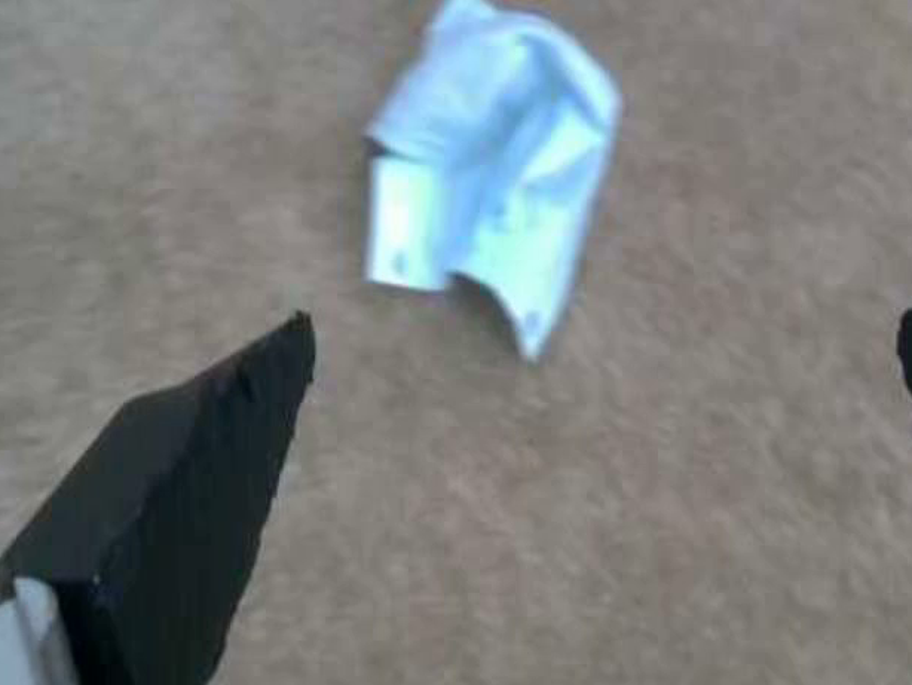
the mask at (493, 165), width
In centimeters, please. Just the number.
8.6

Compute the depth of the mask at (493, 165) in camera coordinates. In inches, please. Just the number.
10.7

